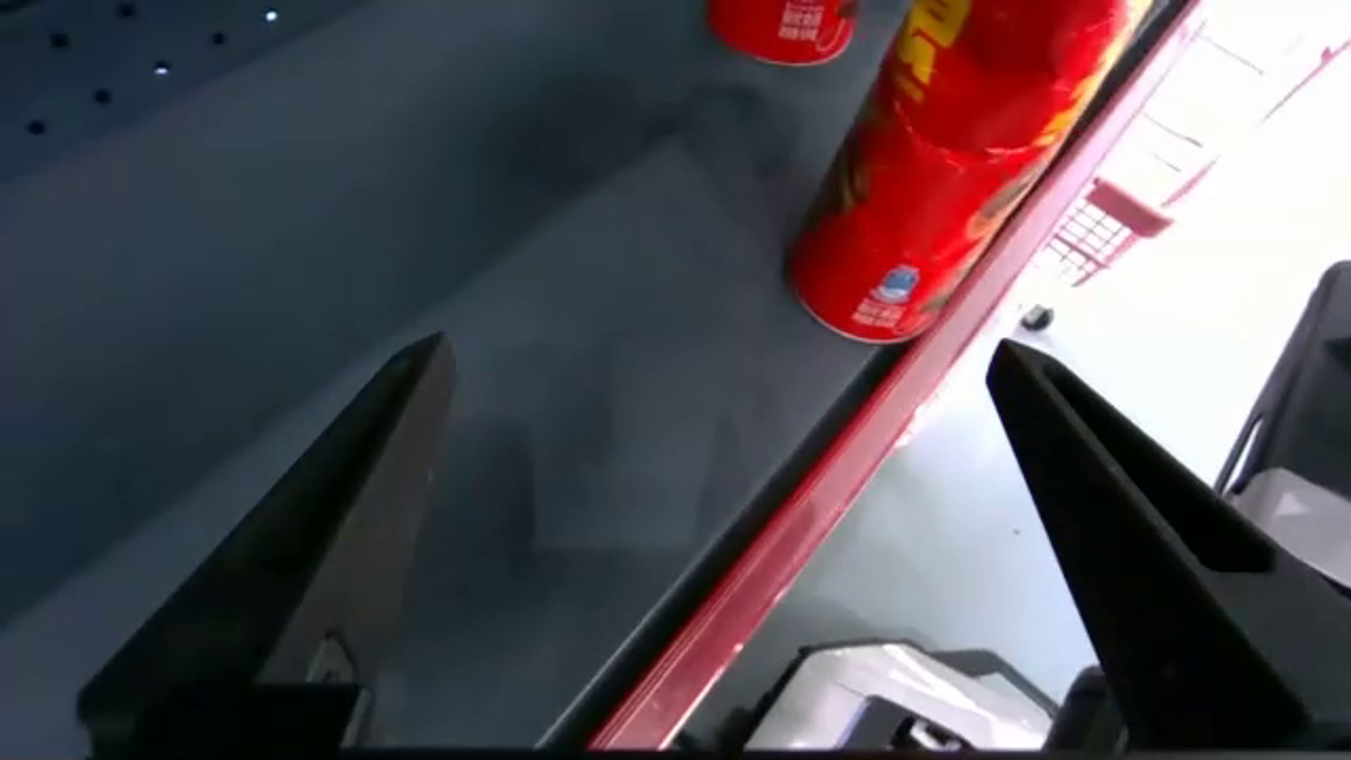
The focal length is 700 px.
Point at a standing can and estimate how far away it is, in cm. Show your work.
Position in the image: (953, 172)
Edges: (874, 90), (1029, 189)
Span in pixels = √((1029 - 874)² + (189 - 90)²) = 184 px
Physical span ≈ 5.5 cm
Distance from the camera = focal length · physical span / span in pixels = 700 · 5.5 / 184 = 20.9 cm
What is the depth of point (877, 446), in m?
0.259
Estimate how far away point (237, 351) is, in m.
0.241
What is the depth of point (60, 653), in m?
0.195
